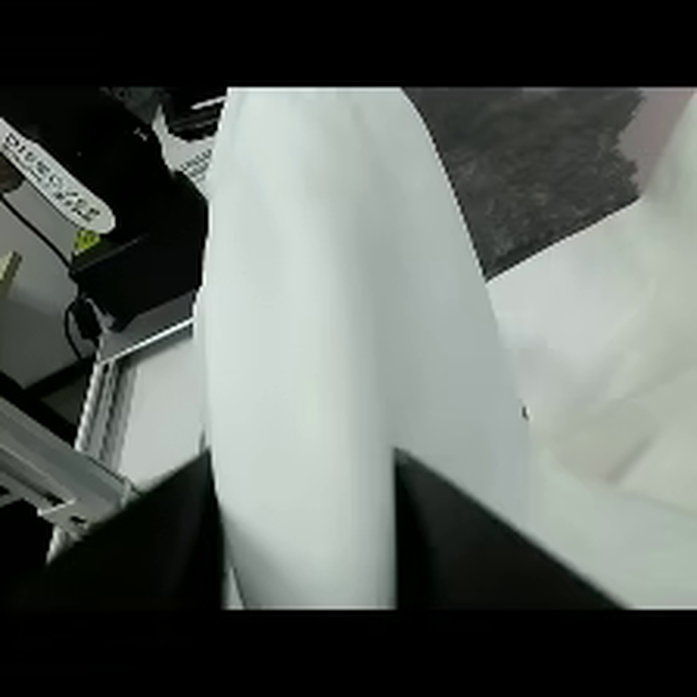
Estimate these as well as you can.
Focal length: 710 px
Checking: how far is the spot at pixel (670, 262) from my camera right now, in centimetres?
The z-distance from the camera to the spot at pixel (670, 262) is 47.7 centimetres.
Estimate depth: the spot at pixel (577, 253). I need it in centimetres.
The distance from the camera to the spot at pixel (577, 253) is 54.3 centimetres.
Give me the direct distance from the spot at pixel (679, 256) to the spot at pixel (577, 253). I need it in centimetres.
The segment joining the spot at pixel (679, 256) and the spot at pixel (577, 253) has a length of 8.2 centimetres.
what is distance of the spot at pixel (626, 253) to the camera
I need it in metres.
The camera sees the spot at pixel (626, 253) at a depth of 0.515 metres.
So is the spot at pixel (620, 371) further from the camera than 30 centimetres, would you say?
Yes.
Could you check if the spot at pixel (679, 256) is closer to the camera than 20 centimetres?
No.
